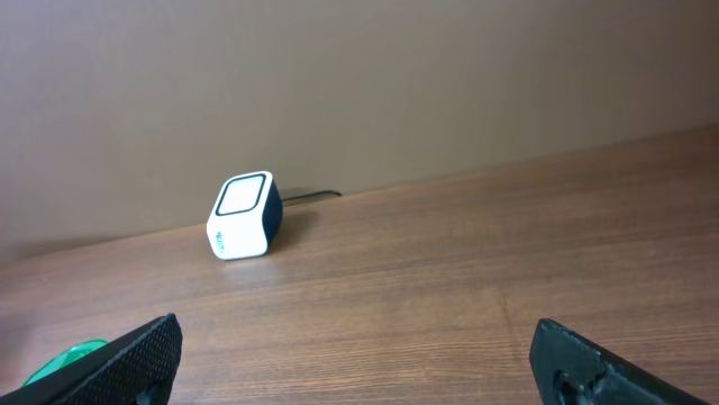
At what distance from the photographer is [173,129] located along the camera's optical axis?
618mm

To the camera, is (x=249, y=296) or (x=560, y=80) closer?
(x=249, y=296)

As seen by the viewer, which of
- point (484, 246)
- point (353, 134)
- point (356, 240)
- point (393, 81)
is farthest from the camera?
point (353, 134)

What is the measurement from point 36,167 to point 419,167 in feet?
2.312

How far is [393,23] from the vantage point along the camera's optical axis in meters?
0.516

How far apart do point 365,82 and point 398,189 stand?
178 mm

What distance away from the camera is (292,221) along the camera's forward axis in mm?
602

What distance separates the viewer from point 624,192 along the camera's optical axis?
442mm

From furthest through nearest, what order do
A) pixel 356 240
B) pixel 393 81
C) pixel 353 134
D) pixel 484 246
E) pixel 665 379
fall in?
pixel 353 134, pixel 393 81, pixel 356 240, pixel 484 246, pixel 665 379

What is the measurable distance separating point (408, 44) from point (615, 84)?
30.9 centimetres

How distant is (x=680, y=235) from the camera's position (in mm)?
355

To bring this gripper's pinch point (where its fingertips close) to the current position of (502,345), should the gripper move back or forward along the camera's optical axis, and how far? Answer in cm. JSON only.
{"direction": "forward", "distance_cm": 20.0}

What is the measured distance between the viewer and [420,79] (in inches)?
21.58

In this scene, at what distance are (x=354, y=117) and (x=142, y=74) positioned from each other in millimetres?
347

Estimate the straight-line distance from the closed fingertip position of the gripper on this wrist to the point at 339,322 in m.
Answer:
0.285

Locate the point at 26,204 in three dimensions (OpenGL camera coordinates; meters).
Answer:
(-0.652, -0.006, -0.714)

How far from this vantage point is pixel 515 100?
551 millimetres

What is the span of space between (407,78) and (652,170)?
13.78 inches

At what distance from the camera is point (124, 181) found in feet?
2.210

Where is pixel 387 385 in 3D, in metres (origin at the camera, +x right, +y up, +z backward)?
(0.025, -0.146, -0.289)

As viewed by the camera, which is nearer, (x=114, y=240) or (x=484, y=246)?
(x=484, y=246)

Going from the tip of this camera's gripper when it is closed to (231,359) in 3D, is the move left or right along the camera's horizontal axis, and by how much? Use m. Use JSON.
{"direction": "left", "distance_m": 0.122}

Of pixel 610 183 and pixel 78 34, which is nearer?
pixel 610 183

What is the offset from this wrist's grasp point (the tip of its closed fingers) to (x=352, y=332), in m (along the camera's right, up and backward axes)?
(-0.004, -0.091, -0.255)

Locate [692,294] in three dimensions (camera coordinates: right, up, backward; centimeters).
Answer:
(27.3, -7.6, -29.3)

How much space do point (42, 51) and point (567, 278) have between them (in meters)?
0.799

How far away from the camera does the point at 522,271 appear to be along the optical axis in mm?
364
